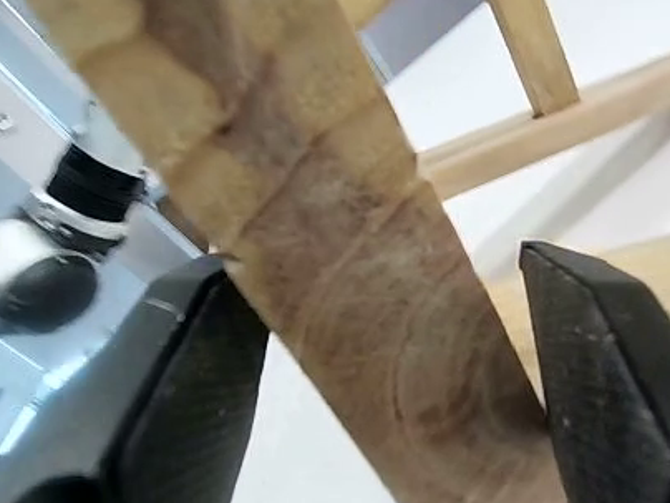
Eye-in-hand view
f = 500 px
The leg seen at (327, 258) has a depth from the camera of 0.08m.
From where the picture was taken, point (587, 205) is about 0.27m away.
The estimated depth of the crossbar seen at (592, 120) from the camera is 0.25m.
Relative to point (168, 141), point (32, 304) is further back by 0.32m.
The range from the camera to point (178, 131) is 0.07m.
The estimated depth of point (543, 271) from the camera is 0.09m.
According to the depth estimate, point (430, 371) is 0.09m from the camera.
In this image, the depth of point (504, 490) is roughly 0.09m.
